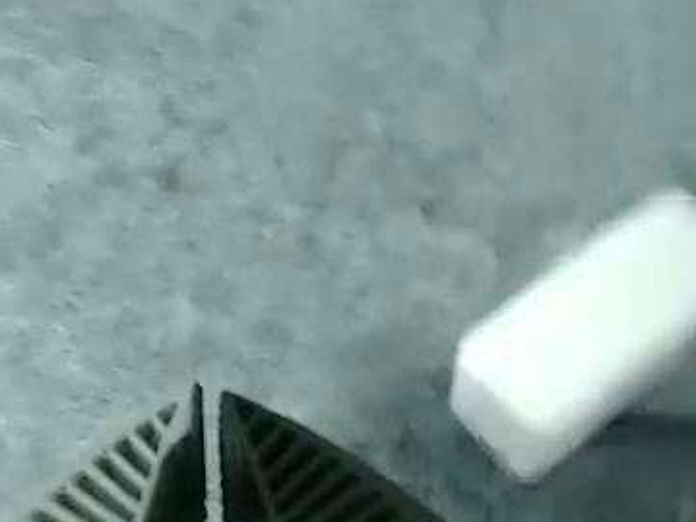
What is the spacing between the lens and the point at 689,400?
0.162 meters

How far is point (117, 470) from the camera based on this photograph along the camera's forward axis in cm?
10.2

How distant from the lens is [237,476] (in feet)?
0.376

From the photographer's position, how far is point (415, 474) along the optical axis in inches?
6.30

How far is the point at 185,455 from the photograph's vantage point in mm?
113

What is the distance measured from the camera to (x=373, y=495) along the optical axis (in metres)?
0.101

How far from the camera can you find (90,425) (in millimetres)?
161

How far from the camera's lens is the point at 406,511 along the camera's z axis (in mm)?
97

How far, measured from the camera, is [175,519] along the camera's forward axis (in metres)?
0.108
